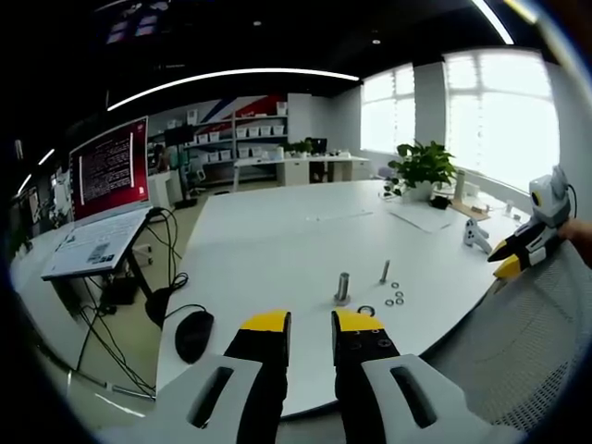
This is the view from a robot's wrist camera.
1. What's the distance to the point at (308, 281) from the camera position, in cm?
43.3 centimeters
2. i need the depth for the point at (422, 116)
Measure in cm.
232.6 centimeters
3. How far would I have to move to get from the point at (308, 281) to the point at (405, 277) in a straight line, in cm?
24.0 centimeters
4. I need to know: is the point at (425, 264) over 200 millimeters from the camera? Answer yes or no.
Yes
